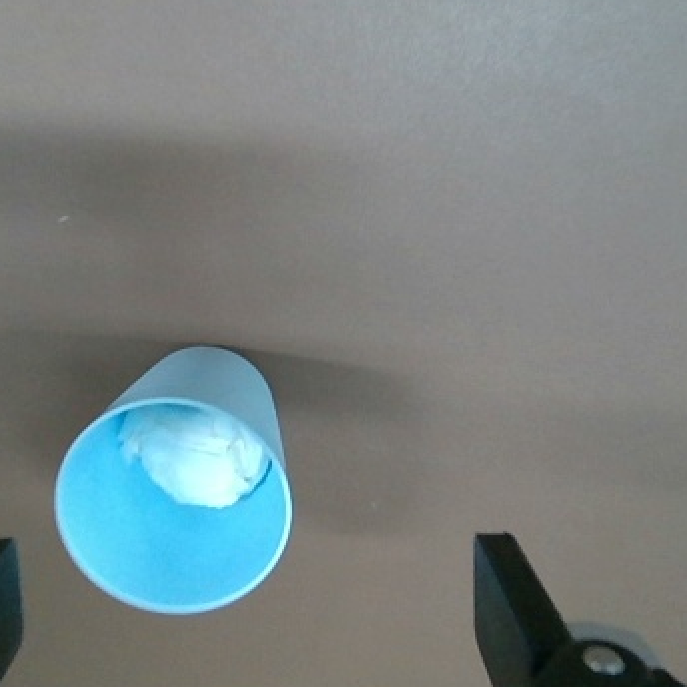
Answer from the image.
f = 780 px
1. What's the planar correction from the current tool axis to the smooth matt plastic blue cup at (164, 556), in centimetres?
left 3.7, down 5.8
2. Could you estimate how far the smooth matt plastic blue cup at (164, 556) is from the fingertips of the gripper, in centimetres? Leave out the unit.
12.8
